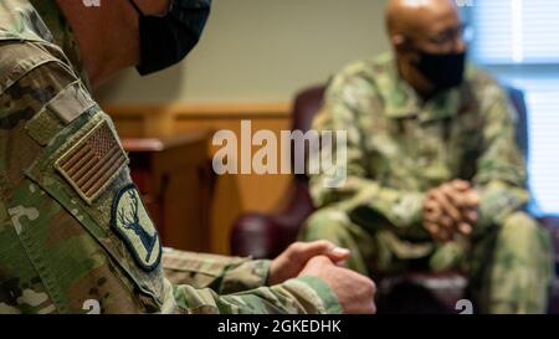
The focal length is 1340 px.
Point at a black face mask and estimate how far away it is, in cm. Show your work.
Position in the image: (442, 68)
Opposite edges: (415, 63), (463, 72)
Apparent size = √((463 - 415)² + (72 - 63)²) = 49 px
Actual size ≈ 13.1 cm
Depth = focal length × actual size / apparent size = 1340 × 13.1 / 49 = 358.2 cm
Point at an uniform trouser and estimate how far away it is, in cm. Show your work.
Position in the image: (483, 260)
Opposite edges: (302, 232), (553, 275)
Apparent size = √((553 - 302)² + (275 - 232)²) = 255 px
Actual size ≈ 64.9 cm
Depth = focal length × actual size / apparent size = 1340 × 64.9 / 255 = 341.0 cm
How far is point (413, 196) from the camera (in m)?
3.480
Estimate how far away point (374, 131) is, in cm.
358.4
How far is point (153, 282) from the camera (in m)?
2.199
